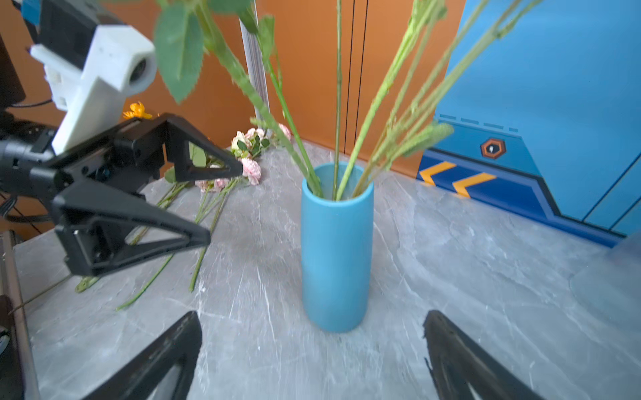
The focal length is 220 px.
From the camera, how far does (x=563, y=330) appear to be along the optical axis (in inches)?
12.38

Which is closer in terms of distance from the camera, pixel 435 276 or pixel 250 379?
pixel 250 379

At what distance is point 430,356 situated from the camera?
0.09 m

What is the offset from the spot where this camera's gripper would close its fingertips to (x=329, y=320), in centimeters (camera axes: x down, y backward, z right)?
(10.8, -20.4, 2.4)

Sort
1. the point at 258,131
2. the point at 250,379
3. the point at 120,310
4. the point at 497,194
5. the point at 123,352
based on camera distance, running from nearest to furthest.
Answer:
the point at 250,379, the point at 123,352, the point at 120,310, the point at 497,194, the point at 258,131

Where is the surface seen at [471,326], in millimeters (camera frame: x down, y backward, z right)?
(180, -321, 228)

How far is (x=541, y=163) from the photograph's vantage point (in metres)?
0.45

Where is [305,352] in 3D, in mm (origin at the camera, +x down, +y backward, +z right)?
(202, -303, -10)

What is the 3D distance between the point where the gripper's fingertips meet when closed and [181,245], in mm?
116

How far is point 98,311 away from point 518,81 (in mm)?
817

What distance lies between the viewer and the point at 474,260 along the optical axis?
405 mm

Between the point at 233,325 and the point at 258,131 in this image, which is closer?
the point at 233,325

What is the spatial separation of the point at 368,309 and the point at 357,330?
35 mm

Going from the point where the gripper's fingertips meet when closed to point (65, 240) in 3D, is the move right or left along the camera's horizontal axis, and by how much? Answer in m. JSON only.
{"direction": "left", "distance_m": 0.145}

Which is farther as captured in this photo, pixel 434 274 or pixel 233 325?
pixel 434 274

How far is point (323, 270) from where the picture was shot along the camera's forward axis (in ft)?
0.81

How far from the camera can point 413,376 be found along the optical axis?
11.04 inches

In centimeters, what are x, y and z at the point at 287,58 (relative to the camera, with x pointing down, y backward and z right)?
(-40.9, -73.1, -8.2)

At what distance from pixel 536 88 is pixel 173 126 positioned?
1.932ft

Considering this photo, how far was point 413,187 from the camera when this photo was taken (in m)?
0.58

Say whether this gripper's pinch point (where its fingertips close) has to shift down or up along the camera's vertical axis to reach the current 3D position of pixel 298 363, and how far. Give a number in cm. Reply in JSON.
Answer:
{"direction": "down", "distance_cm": 15.9}

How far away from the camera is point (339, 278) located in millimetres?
249

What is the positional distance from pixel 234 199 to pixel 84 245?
0.42 m

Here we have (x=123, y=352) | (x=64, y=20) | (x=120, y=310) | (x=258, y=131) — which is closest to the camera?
(x=64, y=20)

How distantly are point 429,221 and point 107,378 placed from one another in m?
0.57

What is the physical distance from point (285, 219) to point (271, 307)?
18.5 cm

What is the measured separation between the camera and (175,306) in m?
0.36
